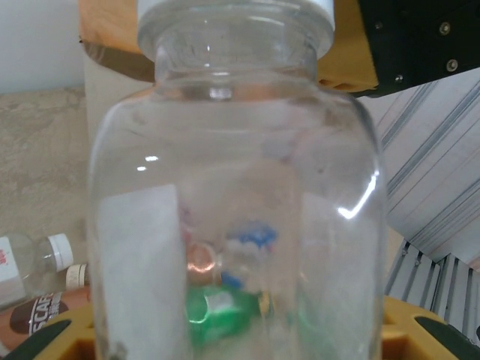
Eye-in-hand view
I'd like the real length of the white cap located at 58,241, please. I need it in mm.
39 mm

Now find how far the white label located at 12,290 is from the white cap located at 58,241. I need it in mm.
58 mm

